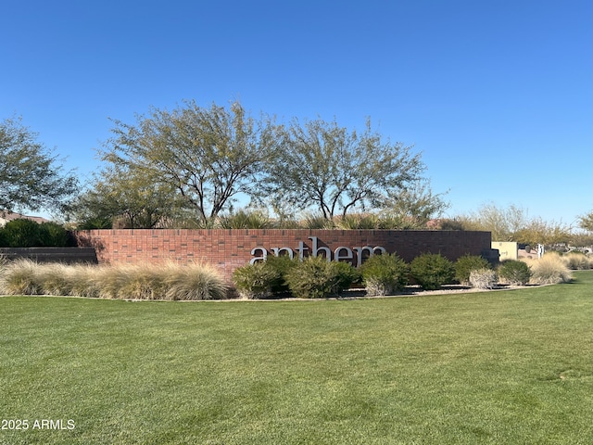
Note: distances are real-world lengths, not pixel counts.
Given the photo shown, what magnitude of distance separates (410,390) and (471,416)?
690 mm

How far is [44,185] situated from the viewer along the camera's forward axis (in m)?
19.4

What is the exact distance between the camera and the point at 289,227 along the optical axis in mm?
15086

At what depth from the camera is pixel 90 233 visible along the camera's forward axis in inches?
627

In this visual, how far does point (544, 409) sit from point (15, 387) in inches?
201

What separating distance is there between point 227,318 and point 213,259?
17.8ft

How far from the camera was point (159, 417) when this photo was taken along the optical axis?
3.77 meters

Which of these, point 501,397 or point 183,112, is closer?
point 501,397

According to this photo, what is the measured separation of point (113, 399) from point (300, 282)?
730 centimetres

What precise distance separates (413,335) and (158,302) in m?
6.15

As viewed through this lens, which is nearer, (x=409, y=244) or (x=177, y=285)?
(x=177, y=285)

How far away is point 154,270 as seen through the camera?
37.6ft

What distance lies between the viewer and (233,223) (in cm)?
1427

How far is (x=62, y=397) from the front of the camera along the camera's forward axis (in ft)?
13.8

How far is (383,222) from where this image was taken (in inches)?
607

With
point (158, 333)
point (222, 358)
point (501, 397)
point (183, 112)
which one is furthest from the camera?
point (183, 112)

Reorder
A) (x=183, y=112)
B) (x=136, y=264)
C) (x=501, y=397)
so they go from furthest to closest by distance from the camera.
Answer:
(x=183, y=112), (x=136, y=264), (x=501, y=397)

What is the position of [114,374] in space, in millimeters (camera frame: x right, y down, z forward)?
(-2012, 1674, 4883)

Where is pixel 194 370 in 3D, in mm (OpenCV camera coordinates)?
(-1168, 1685, 5039)

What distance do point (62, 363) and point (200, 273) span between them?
6115 mm

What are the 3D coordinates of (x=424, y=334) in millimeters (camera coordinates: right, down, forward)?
(2008, 1747, 6914)

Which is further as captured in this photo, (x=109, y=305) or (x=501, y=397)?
(x=109, y=305)

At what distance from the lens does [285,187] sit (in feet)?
72.9
